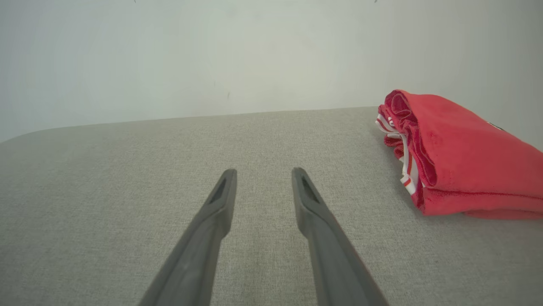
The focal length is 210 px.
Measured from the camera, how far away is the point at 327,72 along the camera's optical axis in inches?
22.00

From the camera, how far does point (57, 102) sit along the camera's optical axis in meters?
0.606

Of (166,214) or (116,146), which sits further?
(116,146)

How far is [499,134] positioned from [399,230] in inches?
5.78

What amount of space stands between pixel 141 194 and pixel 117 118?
539 millimetres

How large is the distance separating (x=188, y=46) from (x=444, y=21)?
0.636m

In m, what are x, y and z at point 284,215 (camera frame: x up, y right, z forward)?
(-0.047, 0.013, 0.210)

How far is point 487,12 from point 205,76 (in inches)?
28.58

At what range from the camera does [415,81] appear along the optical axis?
22.28 inches

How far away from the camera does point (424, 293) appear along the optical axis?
0.152 metres

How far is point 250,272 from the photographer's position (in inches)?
6.77

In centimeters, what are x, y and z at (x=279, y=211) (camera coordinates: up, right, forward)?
(-4.4, 0.8, 21.4)

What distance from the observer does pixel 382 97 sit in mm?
589

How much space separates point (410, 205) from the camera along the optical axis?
0.211 metres

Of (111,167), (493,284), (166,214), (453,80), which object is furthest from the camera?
(453,80)

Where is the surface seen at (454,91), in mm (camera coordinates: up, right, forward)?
(220, 524, 578)

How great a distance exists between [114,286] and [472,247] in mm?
308

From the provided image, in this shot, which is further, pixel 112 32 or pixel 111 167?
pixel 112 32

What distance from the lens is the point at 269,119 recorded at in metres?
0.409

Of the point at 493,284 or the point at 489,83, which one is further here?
the point at 489,83

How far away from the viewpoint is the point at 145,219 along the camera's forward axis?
8.49 inches

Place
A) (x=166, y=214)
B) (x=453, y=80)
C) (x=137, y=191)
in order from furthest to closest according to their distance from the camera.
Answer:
1. (x=453, y=80)
2. (x=137, y=191)
3. (x=166, y=214)

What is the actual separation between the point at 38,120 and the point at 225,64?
0.643 m
